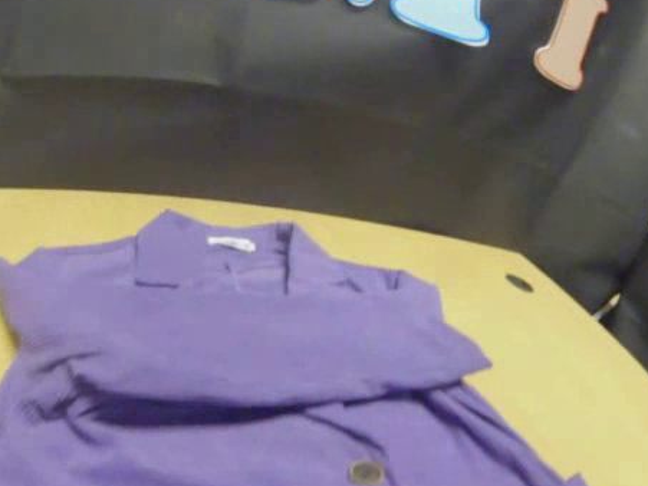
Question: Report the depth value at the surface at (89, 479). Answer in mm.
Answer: 199 mm

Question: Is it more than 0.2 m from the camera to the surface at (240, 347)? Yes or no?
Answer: Yes

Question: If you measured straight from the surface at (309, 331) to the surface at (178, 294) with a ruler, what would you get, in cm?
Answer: 11.8 cm

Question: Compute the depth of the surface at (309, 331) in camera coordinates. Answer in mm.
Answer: 362 mm

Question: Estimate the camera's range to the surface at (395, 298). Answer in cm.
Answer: 47.2 cm

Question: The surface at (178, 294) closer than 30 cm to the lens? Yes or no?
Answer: No

